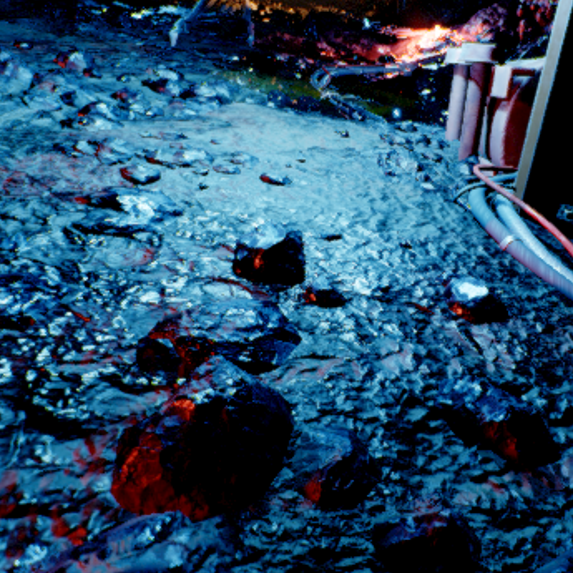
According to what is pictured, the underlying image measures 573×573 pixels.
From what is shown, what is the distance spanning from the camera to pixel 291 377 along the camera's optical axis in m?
1.19

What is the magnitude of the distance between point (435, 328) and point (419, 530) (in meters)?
0.73

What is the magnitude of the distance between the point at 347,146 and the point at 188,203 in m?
1.47

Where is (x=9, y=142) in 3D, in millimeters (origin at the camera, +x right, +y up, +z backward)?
(-1119, 609, -2447)

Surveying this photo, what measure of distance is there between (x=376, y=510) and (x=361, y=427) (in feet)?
0.63

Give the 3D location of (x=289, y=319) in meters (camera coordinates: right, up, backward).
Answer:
(0.02, -0.08, -1.41)

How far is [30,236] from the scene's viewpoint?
1.64m

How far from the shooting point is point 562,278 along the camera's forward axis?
173 cm

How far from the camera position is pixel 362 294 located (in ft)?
5.16

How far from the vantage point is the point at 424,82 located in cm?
668

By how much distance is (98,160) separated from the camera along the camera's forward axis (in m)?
2.15

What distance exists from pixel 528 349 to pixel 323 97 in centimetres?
425

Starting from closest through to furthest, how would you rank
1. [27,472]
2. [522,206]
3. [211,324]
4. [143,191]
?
[27,472] < [211,324] < [143,191] < [522,206]

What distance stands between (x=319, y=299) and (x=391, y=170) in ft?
5.03

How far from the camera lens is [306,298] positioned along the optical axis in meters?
1.50

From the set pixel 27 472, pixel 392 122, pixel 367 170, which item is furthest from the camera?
pixel 392 122

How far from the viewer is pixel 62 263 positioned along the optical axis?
5.03ft

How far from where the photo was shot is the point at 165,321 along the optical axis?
1.28 metres

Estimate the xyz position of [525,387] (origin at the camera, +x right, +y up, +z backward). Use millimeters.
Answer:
(594, -251, -1238)

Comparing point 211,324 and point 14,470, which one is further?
point 211,324

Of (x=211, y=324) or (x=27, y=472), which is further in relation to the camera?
(x=211, y=324)

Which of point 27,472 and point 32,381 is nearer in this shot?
point 27,472

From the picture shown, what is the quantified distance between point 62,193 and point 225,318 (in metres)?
0.96
